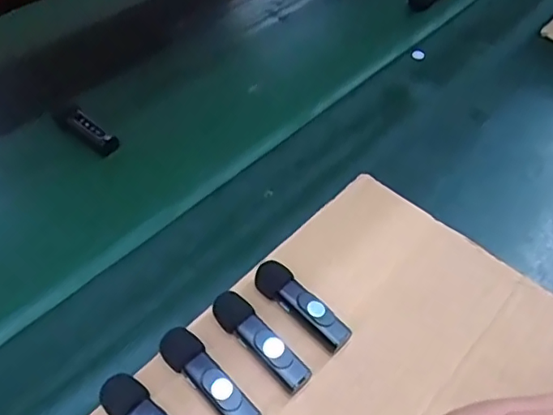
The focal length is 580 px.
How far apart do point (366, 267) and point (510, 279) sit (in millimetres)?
90

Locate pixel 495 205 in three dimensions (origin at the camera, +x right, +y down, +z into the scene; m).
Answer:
(0.151, -0.001, 0.396)

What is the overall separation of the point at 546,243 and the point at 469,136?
10.9cm

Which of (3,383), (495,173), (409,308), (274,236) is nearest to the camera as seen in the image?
(3,383)

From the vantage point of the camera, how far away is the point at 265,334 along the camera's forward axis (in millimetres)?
305

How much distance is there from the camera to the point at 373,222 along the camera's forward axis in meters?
0.373

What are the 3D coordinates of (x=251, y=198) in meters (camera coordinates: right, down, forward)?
(-0.016, -0.006, 0.384)

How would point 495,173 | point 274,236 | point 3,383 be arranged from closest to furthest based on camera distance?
point 3,383
point 274,236
point 495,173

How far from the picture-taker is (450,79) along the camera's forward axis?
18.92 inches

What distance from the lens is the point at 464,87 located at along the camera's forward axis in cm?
47.6

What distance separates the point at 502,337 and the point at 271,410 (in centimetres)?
13.9

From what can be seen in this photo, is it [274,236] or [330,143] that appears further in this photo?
[330,143]

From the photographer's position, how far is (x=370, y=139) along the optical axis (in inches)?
16.97

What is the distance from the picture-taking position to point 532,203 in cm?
40.0

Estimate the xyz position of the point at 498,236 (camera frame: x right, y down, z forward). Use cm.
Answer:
(14.5, 1.9, 37.7)

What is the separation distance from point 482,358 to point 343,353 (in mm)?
78

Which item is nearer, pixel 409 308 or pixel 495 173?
pixel 409 308

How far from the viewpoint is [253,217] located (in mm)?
375

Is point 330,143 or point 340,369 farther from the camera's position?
point 330,143

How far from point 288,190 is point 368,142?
7.9 cm

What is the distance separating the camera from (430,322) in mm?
330

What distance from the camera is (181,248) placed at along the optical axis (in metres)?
0.353

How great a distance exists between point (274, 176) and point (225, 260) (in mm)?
78
